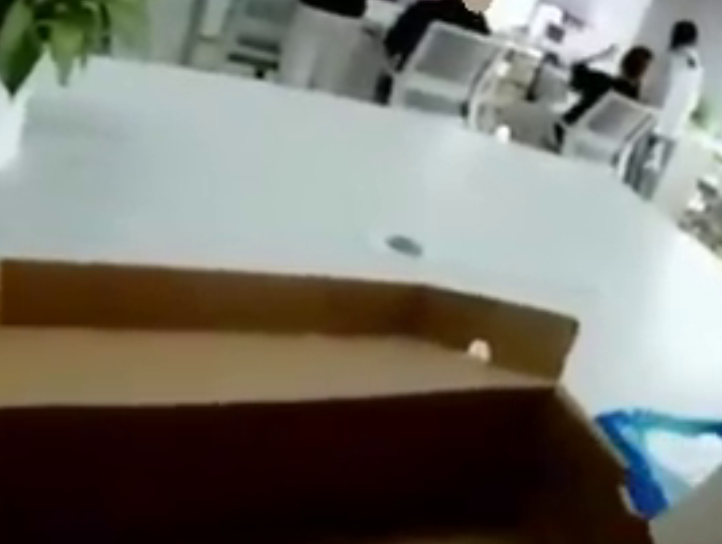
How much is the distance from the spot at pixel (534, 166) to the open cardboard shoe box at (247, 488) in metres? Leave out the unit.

0.921

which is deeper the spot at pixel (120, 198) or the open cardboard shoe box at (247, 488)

spot at pixel (120, 198)

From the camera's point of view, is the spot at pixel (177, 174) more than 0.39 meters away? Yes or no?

Yes

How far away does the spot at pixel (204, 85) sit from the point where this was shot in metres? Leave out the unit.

0.908

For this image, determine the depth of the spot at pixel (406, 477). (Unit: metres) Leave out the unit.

0.276

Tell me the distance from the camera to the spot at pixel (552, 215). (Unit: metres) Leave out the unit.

0.807

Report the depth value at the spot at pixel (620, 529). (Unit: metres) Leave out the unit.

0.227

